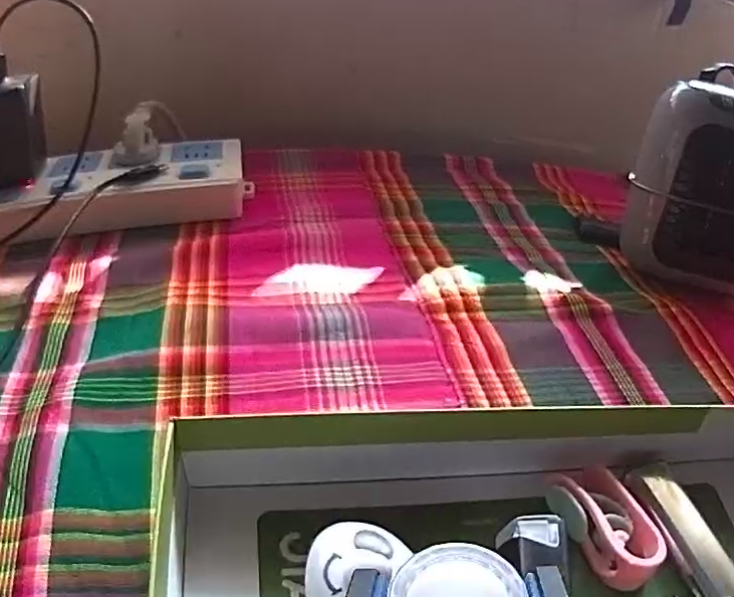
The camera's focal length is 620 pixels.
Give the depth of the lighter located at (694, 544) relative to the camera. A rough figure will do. 0.19 meters.
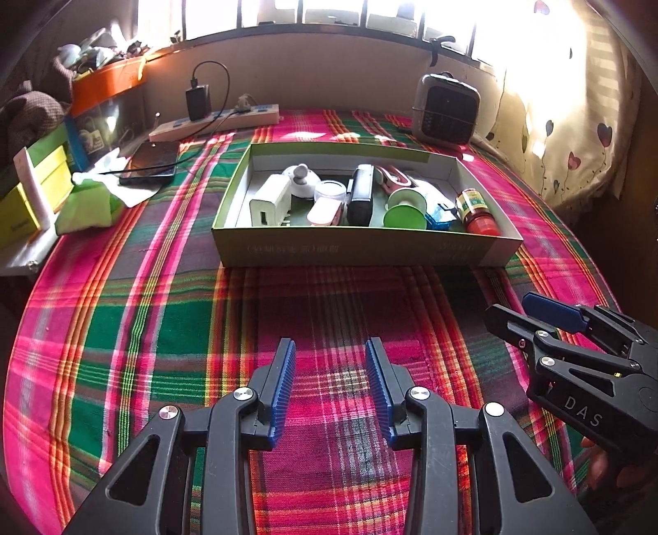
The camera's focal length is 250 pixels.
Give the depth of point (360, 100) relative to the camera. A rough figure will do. 0.48 meters.
